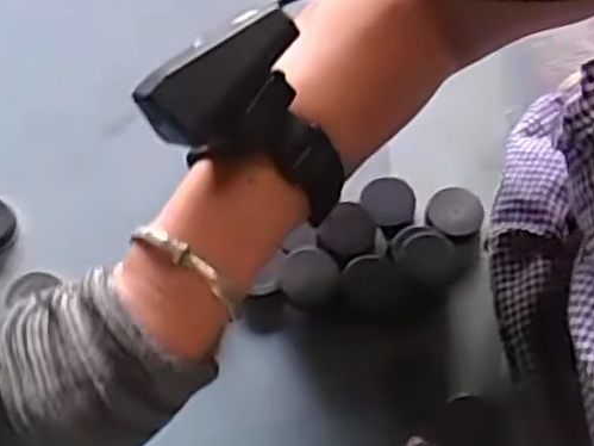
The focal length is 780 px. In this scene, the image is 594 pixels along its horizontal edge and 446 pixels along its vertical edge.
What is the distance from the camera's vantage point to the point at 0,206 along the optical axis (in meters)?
0.452

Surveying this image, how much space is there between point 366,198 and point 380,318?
0.241 ft

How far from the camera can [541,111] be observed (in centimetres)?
47.0

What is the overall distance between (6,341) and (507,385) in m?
0.254

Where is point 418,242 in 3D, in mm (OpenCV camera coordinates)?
(68, 11, 434)

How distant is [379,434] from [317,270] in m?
0.093

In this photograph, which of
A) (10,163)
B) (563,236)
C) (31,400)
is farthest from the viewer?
(10,163)

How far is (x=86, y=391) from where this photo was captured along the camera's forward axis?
12.26 inches

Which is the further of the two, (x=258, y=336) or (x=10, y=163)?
(x=10, y=163)

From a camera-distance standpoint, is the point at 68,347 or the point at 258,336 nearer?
the point at 68,347

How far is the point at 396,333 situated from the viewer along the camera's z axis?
427 millimetres

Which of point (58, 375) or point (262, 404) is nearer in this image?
point (58, 375)

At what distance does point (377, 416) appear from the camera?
1.348ft

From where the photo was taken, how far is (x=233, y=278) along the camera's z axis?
1.125ft

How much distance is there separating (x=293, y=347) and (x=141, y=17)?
259mm

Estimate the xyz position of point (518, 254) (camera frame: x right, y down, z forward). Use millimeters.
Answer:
(115, 16, 402)

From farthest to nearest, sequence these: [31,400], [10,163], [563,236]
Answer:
[10,163]
[563,236]
[31,400]

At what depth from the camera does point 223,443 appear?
404 mm

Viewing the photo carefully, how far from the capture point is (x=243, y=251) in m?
0.343

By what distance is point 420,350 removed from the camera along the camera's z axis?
425 millimetres

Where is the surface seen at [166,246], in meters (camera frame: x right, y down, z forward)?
(-0.054, 0.010, 0.322)

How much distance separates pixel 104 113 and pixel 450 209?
0.740ft

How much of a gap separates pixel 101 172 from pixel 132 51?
3.60 inches
